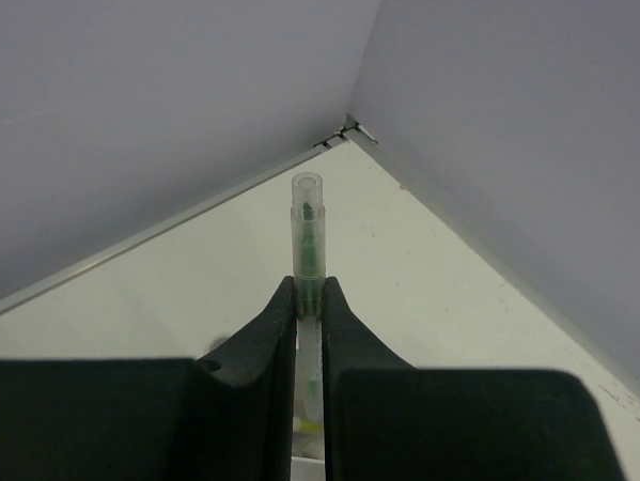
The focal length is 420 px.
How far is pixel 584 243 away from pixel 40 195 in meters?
0.48

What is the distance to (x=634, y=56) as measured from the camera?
298mm

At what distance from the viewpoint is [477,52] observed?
386 mm

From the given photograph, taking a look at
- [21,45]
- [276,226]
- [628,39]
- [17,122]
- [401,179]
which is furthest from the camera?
[401,179]

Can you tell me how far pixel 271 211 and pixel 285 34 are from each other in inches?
6.55

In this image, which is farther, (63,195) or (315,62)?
(315,62)

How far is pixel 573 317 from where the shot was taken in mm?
435

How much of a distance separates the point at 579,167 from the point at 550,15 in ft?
0.43

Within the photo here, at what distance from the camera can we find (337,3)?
39.7 centimetres

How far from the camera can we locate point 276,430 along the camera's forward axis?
0.09 metres

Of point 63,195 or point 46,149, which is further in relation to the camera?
point 63,195

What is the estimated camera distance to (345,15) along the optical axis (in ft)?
1.37

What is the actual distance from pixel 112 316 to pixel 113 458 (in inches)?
13.44

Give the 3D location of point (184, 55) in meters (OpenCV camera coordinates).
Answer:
(-0.105, -0.143, 0.323)

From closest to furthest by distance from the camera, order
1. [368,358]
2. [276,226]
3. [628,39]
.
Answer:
[368,358] → [628,39] → [276,226]

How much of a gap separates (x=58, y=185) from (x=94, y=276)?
79 mm

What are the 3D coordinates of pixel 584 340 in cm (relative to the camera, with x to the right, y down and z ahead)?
(27.4, 10.4, 42.0)

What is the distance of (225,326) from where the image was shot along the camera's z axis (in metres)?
0.35

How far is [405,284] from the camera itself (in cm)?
40.9

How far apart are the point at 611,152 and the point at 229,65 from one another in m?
0.33

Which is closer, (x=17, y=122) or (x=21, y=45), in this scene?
(x=21, y=45)

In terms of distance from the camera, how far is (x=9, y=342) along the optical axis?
12.18 inches

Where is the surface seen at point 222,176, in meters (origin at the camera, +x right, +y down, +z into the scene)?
(-0.107, -0.070, 0.461)
